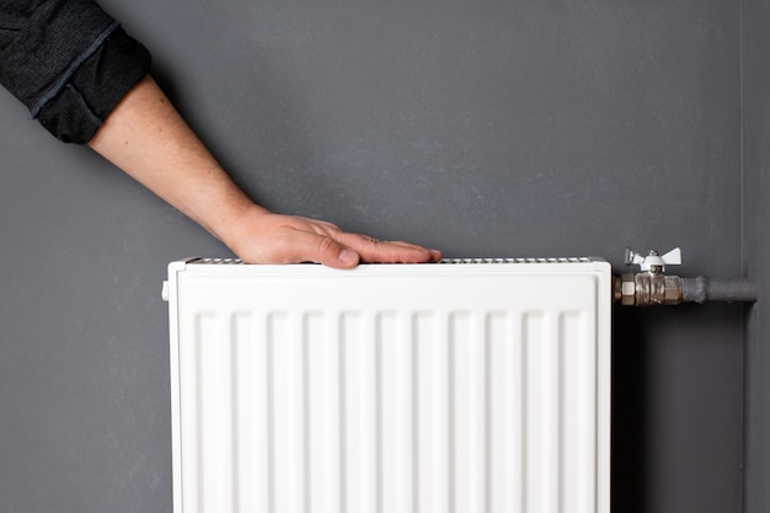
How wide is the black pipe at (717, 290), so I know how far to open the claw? 0.02 meters
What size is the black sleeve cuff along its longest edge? 0.11 meters
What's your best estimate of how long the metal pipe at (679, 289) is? 0.13 meters
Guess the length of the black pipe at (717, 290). 0.07 meters
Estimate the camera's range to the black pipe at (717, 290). 1.26 meters
